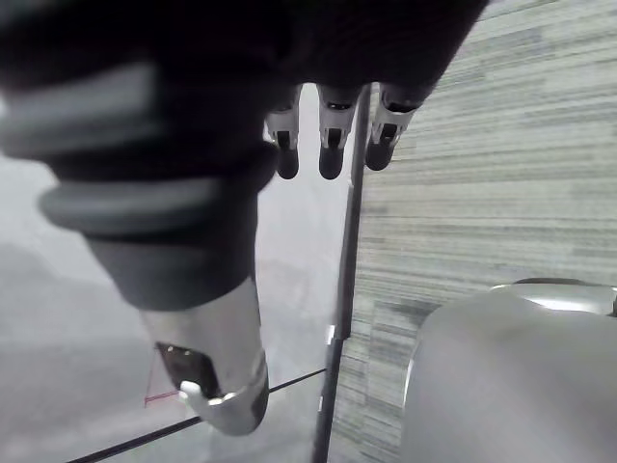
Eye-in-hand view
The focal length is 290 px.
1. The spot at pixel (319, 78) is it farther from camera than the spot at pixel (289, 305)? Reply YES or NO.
NO
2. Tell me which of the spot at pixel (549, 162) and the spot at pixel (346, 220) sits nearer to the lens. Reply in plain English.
Between the spot at pixel (549, 162) and the spot at pixel (346, 220), the one that comes first in depth is the spot at pixel (549, 162).
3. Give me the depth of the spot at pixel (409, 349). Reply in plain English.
Seen from the camera, the spot at pixel (409, 349) lies at a depth of 0.622 m.
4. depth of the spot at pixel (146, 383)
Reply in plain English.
Judging by eye, the spot at pixel (146, 383) is 0.319 m from the camera.
